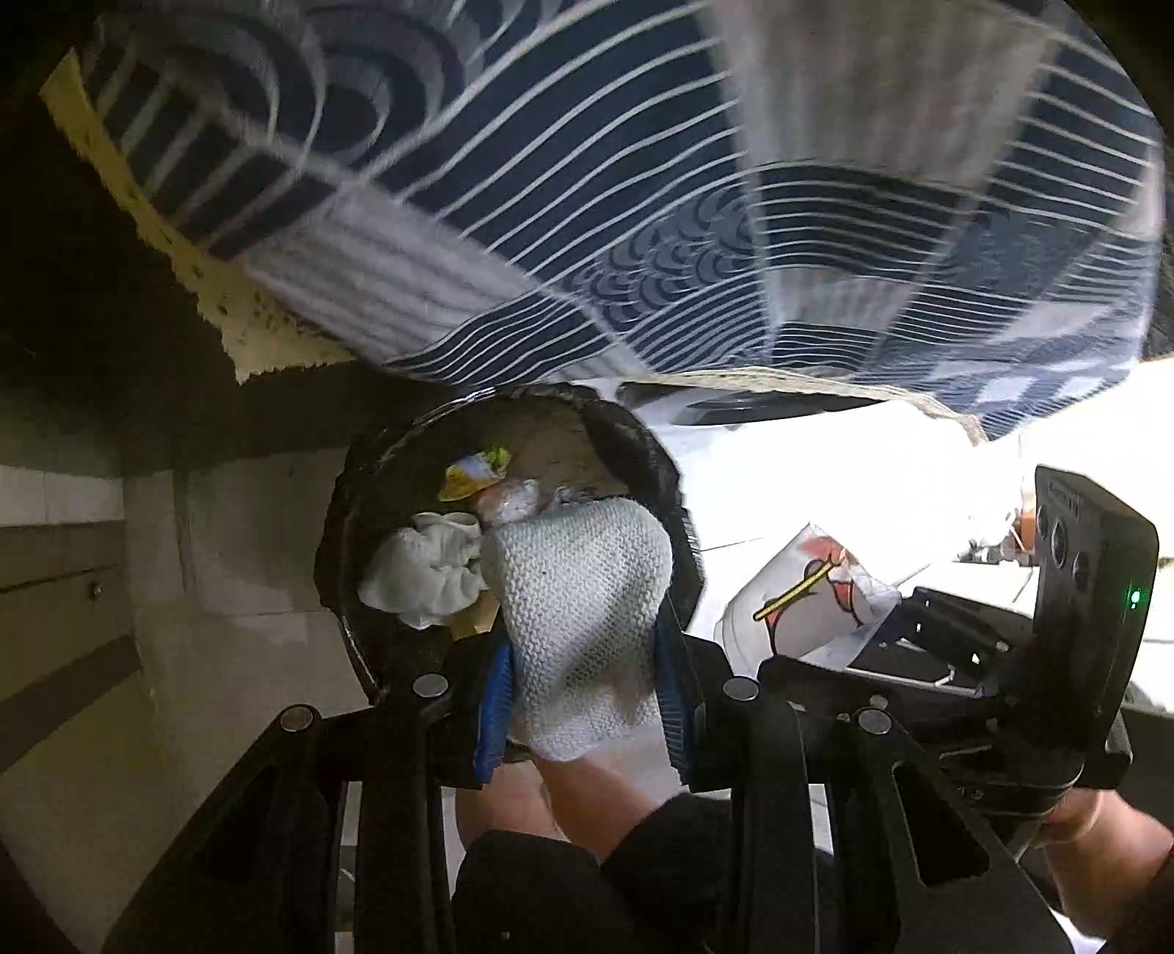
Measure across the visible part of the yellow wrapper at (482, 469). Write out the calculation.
True span ≈ 6.0 cm
Edge pixels: (439, 493), (509, 455)
Apparent span = sqrt((509 - 439)^2 + (493 - 455)^2) = 80 px
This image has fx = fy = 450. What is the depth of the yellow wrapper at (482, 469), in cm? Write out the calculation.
Depth = focal length * true span / apparent span = 450 * 6.0 / 80 = 33.8 cm
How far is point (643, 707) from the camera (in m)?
0.11
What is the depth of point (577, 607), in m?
0.10
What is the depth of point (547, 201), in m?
0.09
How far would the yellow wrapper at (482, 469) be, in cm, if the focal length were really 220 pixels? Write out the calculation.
Depth = focal length * true span / apparent span = 220 * 6.0 / 80 = 16.5 cm
